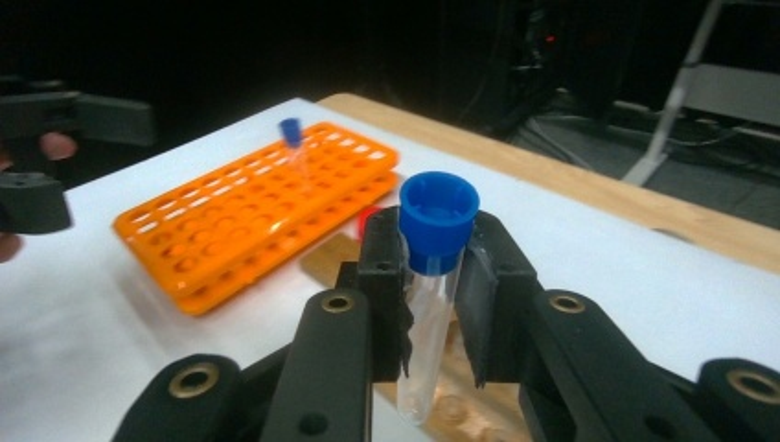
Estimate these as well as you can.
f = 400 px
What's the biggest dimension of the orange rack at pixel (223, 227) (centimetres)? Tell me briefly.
23.7 centimeters.

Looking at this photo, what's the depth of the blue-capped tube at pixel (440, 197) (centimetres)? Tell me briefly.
Looks like 7.7 centimeters.

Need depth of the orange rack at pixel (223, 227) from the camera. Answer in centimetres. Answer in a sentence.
Its depth is about 33.0 centimeters.

